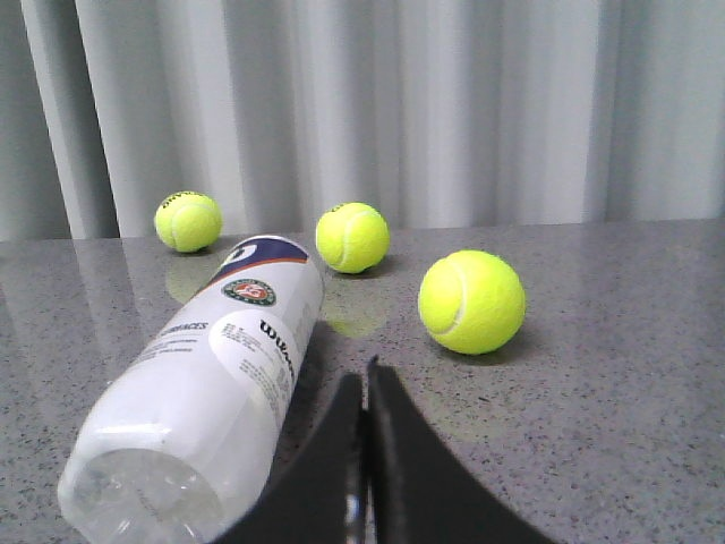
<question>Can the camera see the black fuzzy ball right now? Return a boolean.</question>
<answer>false</answer>
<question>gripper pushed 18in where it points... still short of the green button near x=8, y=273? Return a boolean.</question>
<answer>I don't see a green button.</answer>
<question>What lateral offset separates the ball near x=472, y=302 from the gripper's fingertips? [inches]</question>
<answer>2.5in right</answer>
